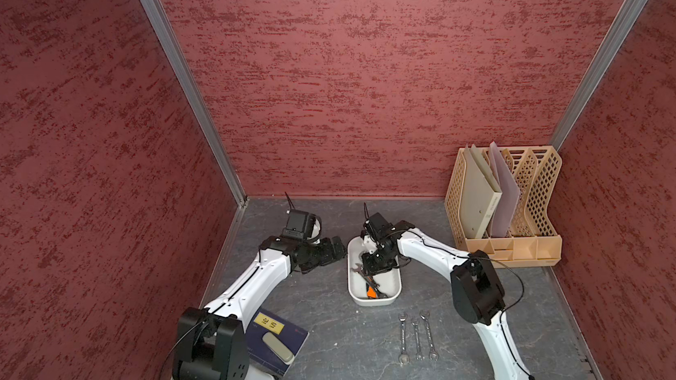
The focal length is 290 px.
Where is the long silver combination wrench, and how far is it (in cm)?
(403, 359), 83.1 cm
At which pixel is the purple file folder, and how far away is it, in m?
(502, 221), 1.008 m
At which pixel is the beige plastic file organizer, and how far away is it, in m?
(532, 238), 0.997 m
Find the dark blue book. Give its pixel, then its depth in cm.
(290, 336), 86.6 cm
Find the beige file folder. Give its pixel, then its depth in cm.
(481, 199), 86.5 cm
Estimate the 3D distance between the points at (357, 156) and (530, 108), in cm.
60.4
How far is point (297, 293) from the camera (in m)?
0.959
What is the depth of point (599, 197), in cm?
86.6
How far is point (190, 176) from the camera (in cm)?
92.2
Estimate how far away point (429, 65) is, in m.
0.851
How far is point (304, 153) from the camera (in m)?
1.101
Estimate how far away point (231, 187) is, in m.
1.184
